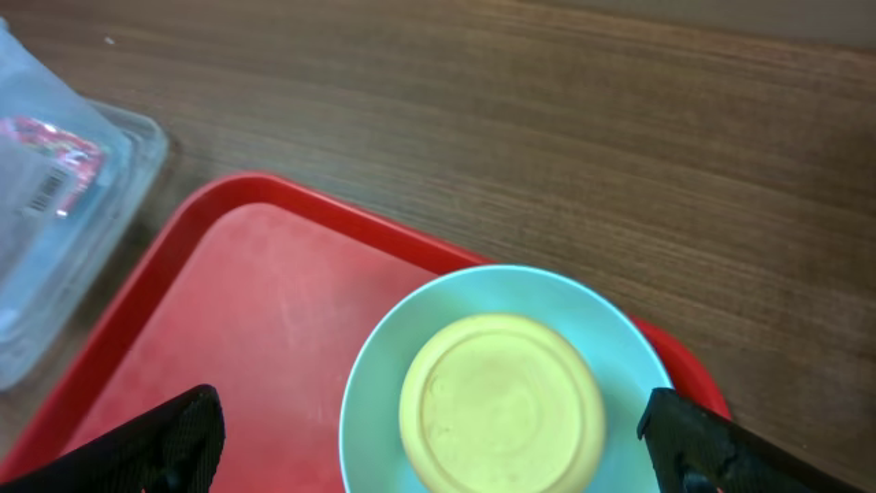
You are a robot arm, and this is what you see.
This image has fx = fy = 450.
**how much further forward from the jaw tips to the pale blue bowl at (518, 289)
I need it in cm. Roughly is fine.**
8 centimetres

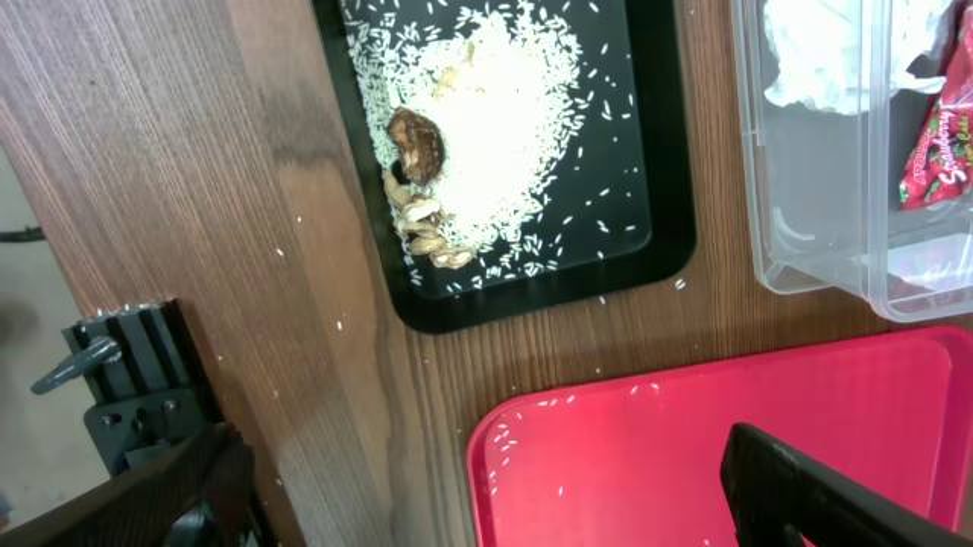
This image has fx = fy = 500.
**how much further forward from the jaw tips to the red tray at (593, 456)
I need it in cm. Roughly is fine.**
21 centimetres

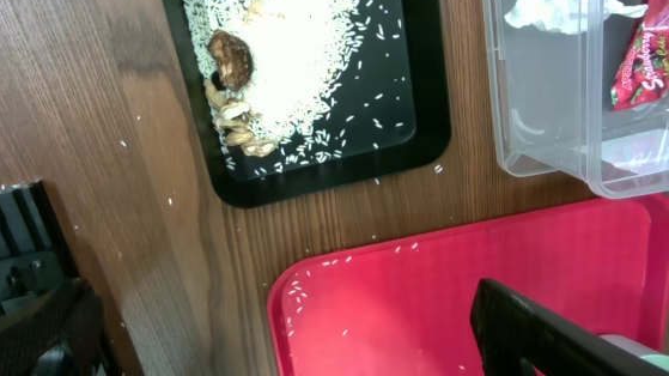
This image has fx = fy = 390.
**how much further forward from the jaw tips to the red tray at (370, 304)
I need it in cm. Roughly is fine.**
21 centimetres

